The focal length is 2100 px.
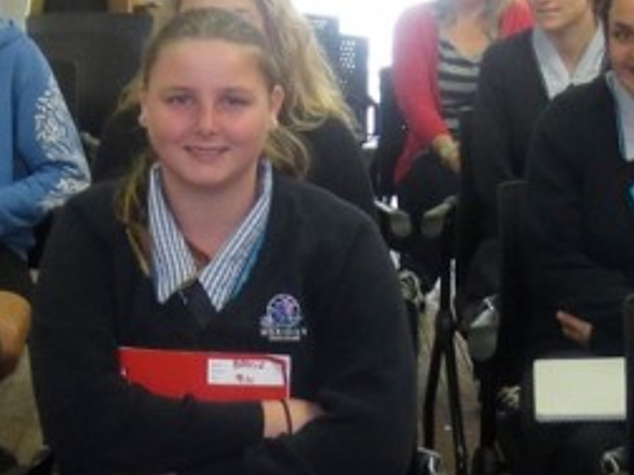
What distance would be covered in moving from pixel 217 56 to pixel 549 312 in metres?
1.20

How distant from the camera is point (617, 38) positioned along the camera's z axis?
3.81 meters

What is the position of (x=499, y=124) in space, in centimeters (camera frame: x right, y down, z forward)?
(42, -26, 485)

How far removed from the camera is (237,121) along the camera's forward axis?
9.21 feet

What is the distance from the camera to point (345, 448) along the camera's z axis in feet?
8.81

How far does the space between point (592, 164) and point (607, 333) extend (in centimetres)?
32

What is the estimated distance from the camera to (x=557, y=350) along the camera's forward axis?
3824 mm

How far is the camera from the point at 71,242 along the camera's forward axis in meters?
2.82

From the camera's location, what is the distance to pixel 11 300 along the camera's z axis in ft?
14.2

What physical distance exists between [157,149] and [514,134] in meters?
2.08

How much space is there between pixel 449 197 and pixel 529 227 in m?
1.92

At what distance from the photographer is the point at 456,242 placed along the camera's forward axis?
16.2ft

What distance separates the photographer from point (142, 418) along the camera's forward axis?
266 centimetres

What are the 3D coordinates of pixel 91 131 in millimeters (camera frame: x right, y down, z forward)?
(-707, -330, 6635)

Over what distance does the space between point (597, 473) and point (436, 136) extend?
9.15 ft

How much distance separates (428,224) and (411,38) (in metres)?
1.21

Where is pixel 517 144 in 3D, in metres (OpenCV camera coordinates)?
(0.46, -0.21, 4.84)

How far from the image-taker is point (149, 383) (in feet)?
9.14
